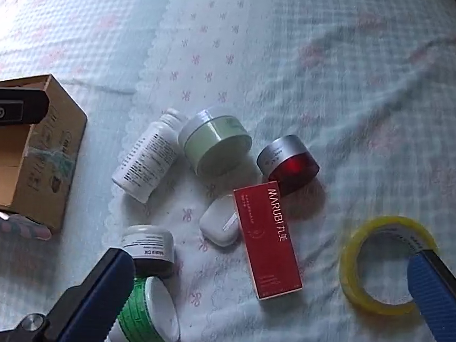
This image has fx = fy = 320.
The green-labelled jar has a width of 6.2 centimeters.
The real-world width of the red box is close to 3.8 centimeters.
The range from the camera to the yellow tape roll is 29.1 centimeters.
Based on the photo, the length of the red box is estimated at 9.9 centimeters.
